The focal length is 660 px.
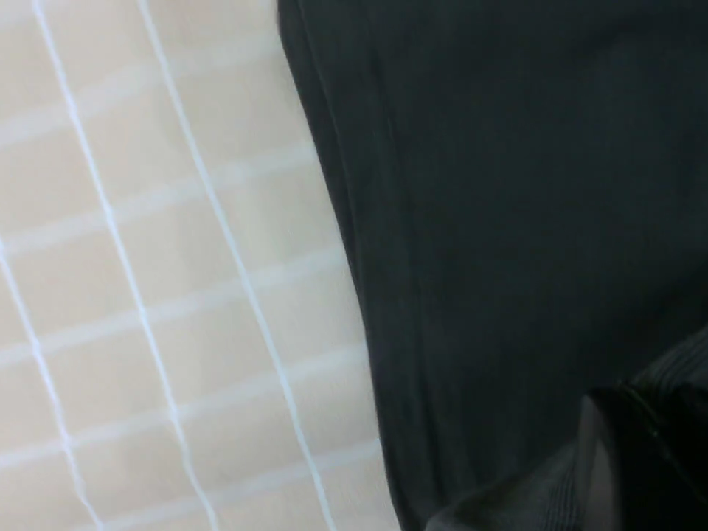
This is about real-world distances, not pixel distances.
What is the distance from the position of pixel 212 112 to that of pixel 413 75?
0.08 m

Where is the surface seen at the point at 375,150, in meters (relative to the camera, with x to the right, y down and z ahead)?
(0.008, -0.042, 0.241)

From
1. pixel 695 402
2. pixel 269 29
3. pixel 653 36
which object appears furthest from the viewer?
pixel 269 29

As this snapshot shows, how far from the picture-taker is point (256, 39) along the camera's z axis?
0.26 m

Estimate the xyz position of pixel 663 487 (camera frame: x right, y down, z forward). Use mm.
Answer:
(40, 29, 85)

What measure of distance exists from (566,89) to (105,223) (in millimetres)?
185

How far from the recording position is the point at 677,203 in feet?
0.75

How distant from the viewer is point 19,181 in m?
0.28

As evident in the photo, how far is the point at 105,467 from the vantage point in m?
0.29

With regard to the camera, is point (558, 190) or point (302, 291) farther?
point (302, 291)

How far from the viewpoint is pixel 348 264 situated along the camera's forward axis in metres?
0.27

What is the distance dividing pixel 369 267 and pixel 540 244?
65 millimetres

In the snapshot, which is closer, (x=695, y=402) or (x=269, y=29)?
(x=695, y=402)

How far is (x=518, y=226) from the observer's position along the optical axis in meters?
0.24

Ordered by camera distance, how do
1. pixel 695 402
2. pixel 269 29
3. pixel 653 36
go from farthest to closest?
1. pixel 269 29
2. pixel 653 36
3. pixel 695 402

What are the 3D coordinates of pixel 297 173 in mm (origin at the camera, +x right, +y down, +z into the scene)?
(-22, -36, 265)

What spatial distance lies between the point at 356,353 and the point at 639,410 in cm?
17.6

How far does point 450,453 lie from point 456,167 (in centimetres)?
11.0

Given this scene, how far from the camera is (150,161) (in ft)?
0.88

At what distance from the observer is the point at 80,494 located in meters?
0.29

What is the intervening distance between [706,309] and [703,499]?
0.556 feet

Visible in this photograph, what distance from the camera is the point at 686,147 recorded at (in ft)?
0.74
